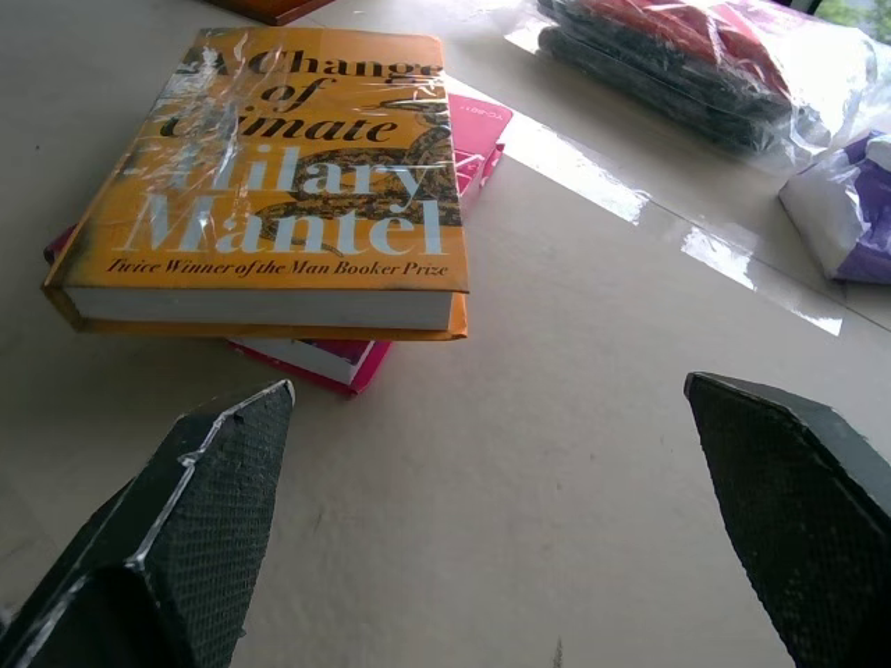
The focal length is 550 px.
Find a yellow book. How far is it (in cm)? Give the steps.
Location: (280, 201)
Edges: (108, 179), (456, 185)
Size in the image = √((456 - 108)² + (185 - 179)²) = 348 px
True size ≈ 13.7 cm
Distance from the camera = focal length × true size / size in the image = 550 × 13.7 / 348 = 21.7 cm
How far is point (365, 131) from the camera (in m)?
0.240
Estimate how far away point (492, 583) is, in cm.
17.7
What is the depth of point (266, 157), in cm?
22.5
